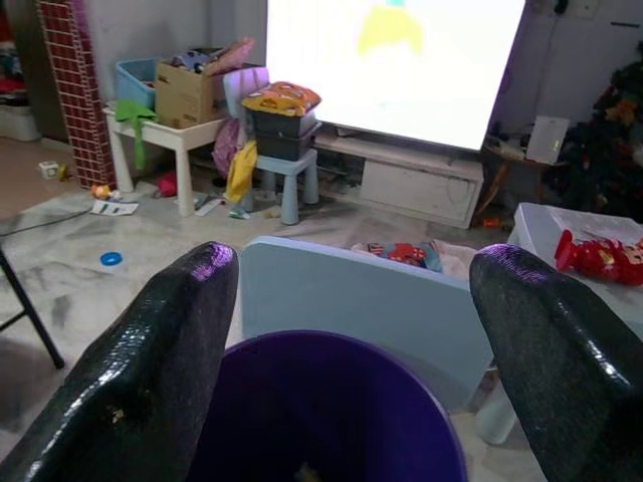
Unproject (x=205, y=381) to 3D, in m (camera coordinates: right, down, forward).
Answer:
(-0.023, 0.029, 0.080)

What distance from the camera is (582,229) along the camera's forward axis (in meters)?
1.042

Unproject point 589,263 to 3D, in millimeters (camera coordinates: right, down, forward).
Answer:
(555, 62, 834)

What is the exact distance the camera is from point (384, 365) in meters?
0.438

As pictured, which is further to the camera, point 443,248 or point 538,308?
point 443,248

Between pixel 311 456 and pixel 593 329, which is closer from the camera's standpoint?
pixel 593 329

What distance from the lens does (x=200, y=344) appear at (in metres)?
0.075

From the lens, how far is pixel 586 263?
837 mm

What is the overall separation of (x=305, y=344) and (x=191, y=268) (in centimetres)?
39.6

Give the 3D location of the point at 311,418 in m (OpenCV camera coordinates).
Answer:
(-0.010, 0.230, 0.505)

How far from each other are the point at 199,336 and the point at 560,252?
978 mm

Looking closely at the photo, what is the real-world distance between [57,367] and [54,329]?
0.157m

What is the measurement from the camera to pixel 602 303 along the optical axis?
0.070 meters

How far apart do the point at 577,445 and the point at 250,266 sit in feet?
1.666

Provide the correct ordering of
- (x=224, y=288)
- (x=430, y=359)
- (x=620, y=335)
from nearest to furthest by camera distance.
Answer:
(x=620, y=335), (x=224, y=288), (x=430, y=359)

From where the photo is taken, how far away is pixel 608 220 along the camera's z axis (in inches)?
43.74

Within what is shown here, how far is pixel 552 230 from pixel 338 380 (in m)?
0.812

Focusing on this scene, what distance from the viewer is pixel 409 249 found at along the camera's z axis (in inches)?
53.99

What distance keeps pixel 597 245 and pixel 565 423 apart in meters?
0.943

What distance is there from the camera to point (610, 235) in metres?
1.028

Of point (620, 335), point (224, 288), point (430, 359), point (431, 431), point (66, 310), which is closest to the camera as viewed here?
point (620, 335)

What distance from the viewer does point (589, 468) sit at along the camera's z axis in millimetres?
65

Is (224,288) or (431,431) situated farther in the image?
(431,431)
